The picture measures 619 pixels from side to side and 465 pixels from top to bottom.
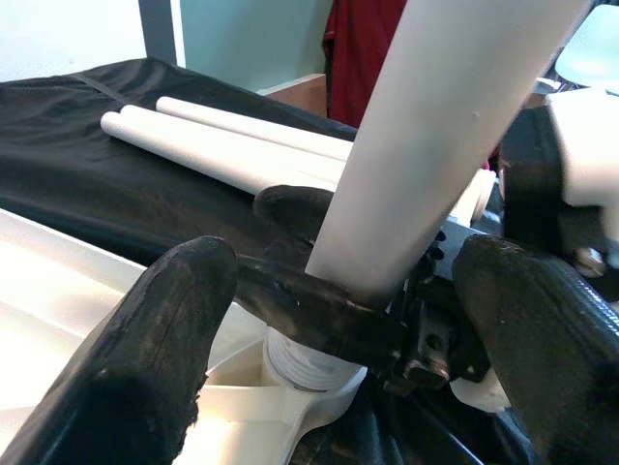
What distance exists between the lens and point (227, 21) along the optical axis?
85.7 cm

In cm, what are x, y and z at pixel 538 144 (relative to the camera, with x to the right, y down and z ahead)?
(6.1, -2.3, 10.4)

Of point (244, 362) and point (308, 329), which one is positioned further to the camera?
point (244, 362)

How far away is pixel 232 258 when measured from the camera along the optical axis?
9.7cm

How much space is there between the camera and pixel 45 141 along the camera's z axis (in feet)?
1.27

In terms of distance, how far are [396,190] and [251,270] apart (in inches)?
2.22

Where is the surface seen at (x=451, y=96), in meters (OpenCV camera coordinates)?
(0.033, -0.032, 0.093)

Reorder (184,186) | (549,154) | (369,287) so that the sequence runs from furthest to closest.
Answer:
1. (184,186)
2. (369,287)
3. (549,154)

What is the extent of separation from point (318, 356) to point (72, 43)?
66.2 cm

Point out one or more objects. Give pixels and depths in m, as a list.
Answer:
- corner socket (326, 408): 0.188 m

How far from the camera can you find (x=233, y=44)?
2.907ft

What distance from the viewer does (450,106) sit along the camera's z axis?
0.308 feet

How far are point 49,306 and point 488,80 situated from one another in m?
0.24

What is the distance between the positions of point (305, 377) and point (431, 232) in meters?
0.10

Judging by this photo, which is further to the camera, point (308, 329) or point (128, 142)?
point (128, 142)

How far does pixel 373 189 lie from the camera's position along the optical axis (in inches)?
4.50

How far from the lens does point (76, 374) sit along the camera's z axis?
0.180 feet

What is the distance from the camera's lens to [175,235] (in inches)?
11.38
